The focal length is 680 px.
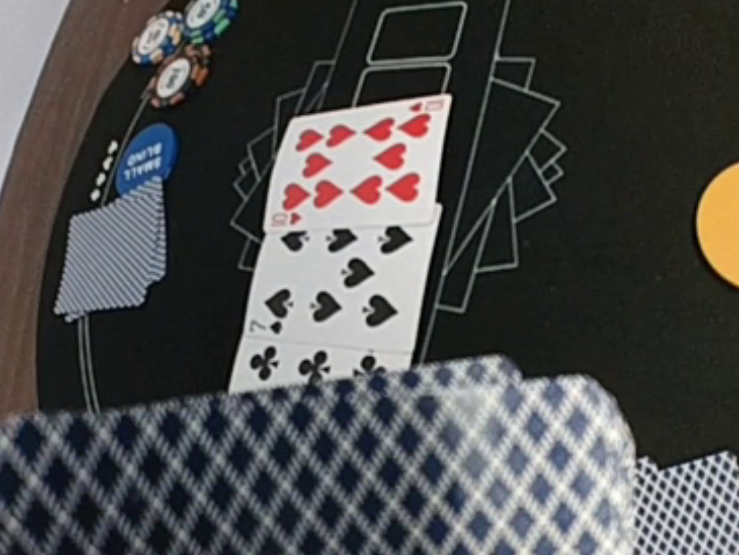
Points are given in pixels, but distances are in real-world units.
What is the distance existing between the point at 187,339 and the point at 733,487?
0.24 m

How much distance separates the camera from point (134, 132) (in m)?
0.40

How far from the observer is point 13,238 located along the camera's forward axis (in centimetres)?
44.7

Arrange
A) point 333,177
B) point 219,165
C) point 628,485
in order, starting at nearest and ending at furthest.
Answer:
1. point 628,485
2. point 333,177
3. point 219,165

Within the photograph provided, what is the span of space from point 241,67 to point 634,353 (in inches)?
10.24

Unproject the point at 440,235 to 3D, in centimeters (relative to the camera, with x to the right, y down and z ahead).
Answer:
(2.7, -1.6, 26.4)

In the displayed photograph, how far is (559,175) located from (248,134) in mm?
167

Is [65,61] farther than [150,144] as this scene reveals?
Yes

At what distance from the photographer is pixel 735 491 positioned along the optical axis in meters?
0.18

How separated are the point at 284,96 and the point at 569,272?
17.9cm

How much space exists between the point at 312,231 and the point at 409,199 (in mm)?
47

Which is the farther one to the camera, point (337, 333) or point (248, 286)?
point (248, 286)

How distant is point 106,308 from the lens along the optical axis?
35.4 cm

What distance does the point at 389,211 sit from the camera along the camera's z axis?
27.9 centimetres

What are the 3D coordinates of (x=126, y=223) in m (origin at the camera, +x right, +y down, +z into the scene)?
(-0.136, -0.032, 0.366)

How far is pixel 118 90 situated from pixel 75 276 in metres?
0.13

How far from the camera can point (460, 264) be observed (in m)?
0.26

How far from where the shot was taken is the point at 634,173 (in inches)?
9.15

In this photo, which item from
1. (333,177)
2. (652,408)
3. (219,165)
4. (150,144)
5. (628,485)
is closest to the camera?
(628,485)

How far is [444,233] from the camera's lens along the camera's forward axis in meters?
0.26

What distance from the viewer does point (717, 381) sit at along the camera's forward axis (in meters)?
0.20

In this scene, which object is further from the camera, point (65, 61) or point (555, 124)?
point (65, 61)

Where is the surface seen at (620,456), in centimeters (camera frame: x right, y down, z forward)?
(2.5, 1.8, 6.3)
